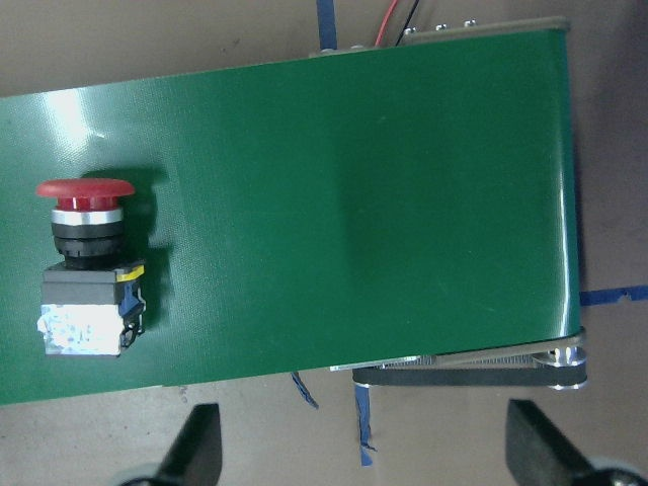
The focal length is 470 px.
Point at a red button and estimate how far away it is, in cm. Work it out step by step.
Location: (77, 194)
Edges: (85, 178), (85, 211)
Apparent size = 211 - 178 = 33 px
Physical size ≈ 1.5 cm
Depth = focal length · physical size / apparent size = 470 · 1.5 / 33 = 21.4 cm
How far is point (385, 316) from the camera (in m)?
0.235
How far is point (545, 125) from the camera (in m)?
0.225
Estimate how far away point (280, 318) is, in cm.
23.5
